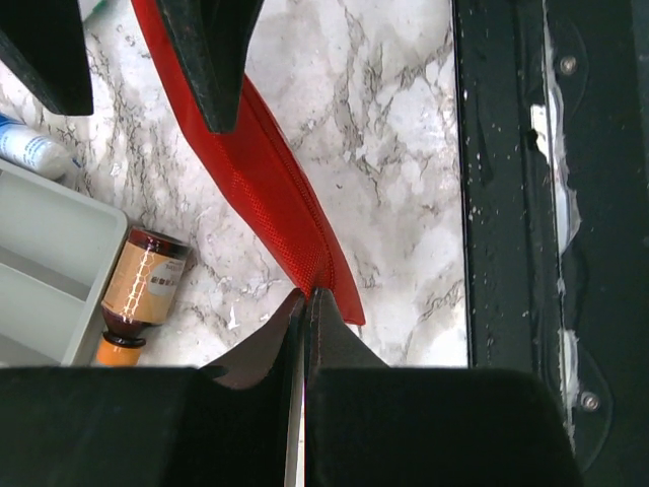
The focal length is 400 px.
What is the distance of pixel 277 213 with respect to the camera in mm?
146

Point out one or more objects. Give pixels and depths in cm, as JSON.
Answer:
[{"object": "red pouch", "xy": [275, 194], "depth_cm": 15.0}, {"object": "black mounting rail", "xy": [507, 203], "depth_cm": 29.0}]

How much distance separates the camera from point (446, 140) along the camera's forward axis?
29.7 cm

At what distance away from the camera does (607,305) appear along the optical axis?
276mm

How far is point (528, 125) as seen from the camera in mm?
291

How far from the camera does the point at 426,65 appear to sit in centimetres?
30.2

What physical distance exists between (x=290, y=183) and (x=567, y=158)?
0.23 meters

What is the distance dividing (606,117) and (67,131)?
423mm

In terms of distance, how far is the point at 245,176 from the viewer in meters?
0.15

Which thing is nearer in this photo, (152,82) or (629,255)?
(629,255)

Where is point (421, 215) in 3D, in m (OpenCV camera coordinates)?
(0.069, -0.025, 0.296)

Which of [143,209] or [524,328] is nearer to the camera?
[524,328]

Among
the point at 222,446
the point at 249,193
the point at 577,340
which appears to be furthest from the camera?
the point at 577,340

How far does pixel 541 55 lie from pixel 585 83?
0.04 metres

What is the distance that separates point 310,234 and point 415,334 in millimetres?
172

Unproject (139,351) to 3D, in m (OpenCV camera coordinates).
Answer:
(-0.139, 0.075, 0.290)

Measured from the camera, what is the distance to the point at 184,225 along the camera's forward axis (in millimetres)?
315

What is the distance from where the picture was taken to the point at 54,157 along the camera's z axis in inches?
11.73
